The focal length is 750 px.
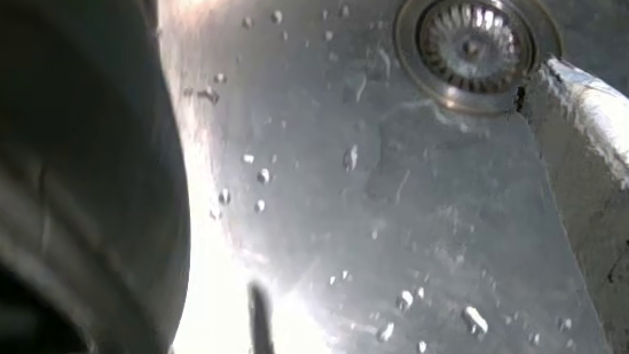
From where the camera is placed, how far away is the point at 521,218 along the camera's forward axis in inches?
20.20

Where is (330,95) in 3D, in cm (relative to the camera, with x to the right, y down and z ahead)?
(0.9, -5.7, 52.8)

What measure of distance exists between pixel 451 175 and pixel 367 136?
0.061 metres

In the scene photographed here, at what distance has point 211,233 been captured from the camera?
48.0 cm

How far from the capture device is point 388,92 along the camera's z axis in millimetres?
535

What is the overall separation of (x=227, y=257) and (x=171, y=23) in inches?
7.06

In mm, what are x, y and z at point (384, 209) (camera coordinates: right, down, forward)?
(43, 20, 503)

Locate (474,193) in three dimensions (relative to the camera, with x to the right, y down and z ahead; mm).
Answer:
(101, 9, 515)

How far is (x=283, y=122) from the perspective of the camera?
1.693 feet

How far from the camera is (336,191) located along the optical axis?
19.83 inches

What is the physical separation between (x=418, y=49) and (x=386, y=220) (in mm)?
132

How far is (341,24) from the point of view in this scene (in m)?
0.548

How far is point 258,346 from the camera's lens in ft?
1.514

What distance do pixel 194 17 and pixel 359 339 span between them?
252 mm

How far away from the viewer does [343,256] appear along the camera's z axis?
1.605 feet

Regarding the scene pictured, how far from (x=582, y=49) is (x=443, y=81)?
103mm

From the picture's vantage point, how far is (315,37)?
0.543m

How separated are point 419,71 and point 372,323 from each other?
0.597ft
